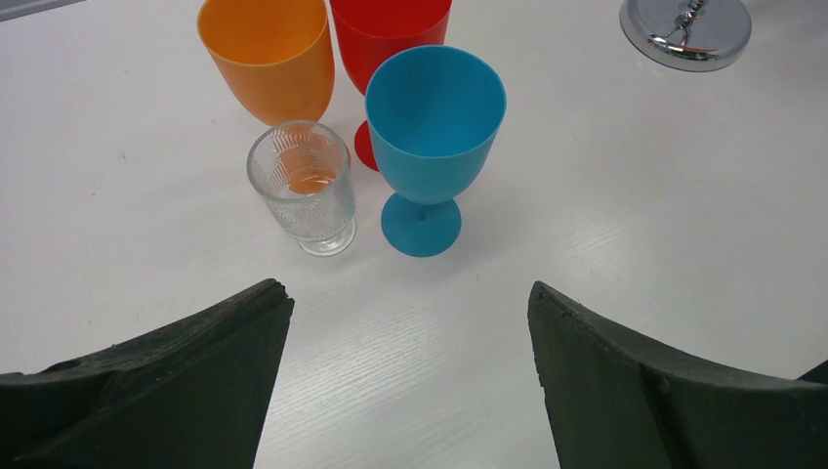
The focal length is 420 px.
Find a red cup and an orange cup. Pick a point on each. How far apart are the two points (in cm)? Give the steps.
Red cup: at (384, 26), depth ≈ 30.4 cm
Orange cup: at (266, 36), depth ≈ 30.6 cm
Gap in the image plane ≈ 8.6 cm
Depth gap = 30.6 - 30.4 = 0.2 cm
Distance = √(gap in the image plane² + depth gap²) = √(8.6² + 0.2²) = 8.6 cm
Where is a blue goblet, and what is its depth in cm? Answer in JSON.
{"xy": [435, 95], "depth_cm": 28.9}
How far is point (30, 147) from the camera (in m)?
0.42
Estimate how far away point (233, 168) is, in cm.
41.4
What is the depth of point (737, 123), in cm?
45.7
